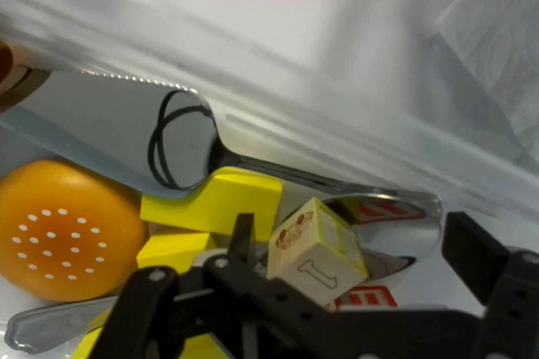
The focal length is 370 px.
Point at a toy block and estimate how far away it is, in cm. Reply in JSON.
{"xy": [311, 254], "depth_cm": 15.2}
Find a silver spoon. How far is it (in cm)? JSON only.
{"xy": [406, 233], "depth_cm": 18.5}
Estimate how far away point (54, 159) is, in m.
0.167
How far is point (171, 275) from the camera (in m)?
0.107
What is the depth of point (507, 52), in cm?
17.2
